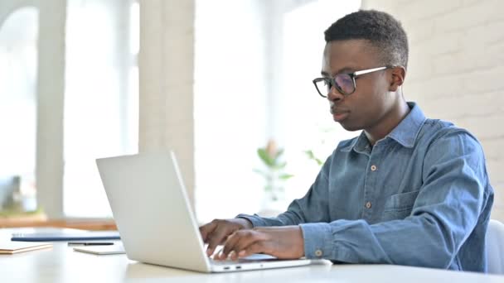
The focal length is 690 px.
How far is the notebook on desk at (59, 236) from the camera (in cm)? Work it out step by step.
Endpoints: (10, 237), (119, 235)
Actual span ≈ 29.5 cm
Apparent span = √((119 − 10)² + (237 − 235)²) = 109 px
Depth = focal length × actual span ÷ apparent span = 690 × 29.5 ÷ 109 = 186.7 cm
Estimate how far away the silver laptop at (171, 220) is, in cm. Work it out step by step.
Endpoints: (96, 159), (311, 261)
Actual span ≈ 37.6 cm
Apparent span = √((311 − 96)² + (261 − 159)²) = 238 px
Depth = focal length × actual span ÷ apparent span = 690 × 37.6 ÷ 238 = 109.0 cm
